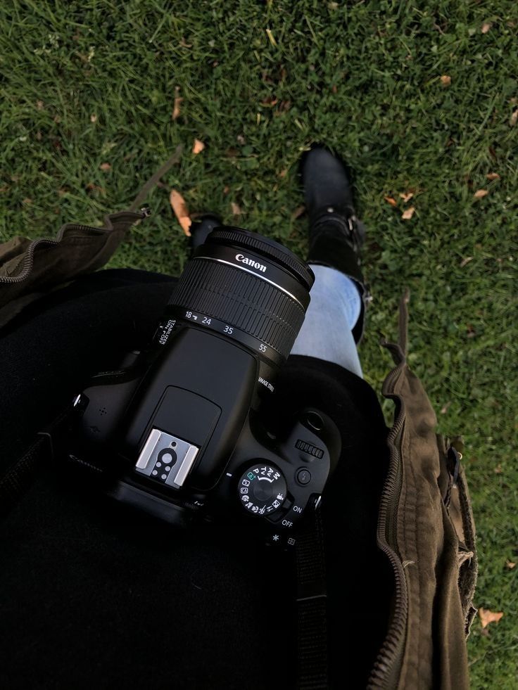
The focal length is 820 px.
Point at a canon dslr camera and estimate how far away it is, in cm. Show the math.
Pixel: (212, 397)
Opposite edges: (174, 522), (259, 235)
Span in the image = sqrt((259 - 174)^2 + (522 - 235)^2) = 299 px
Real span ≈ 14.7 cm
Depth = focal length * real span / span in the image = 820 * 14.7 / 299 = 40.3 cm
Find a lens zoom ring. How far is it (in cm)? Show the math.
Pixel: (241, 302)
Opposite edges: (181, 276), (298, 329)
Span in the image = sqrt((298 - 181)^2 + (329 - 276)^2) = 128 px
Real span ≈ 6.6 cm
Depth = focal length * real span / span in the image = 820 * 6.6 / 128 = 42.3 cm
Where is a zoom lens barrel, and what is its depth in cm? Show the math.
Pixel: (245, 291)
Opposite edges: (188, 263), (302, 319)
Span in the image = sqrt((302 - 188)^2 + (319 - 263)^2) = 127 px
Real span ≈ 6.5 cm
Depth = focal length * real span / span in the image = 820 * 6.5 / 127 = 42.0 cm
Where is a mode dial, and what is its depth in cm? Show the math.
Pixel: (262, 489)
Opposite edges: (259, 514), (264, 464)
Span in the image = sqrt((264 - 259)^2 + (514 - 464)^2) = 50 px
Real span ≈ 2.4 cm
Depth = focal length * real span / span in the image = 820 * 2.4 / 50 = 39.4 cm
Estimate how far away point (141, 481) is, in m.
0.390
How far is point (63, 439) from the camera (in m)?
0.411
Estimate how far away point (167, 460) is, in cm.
38.4
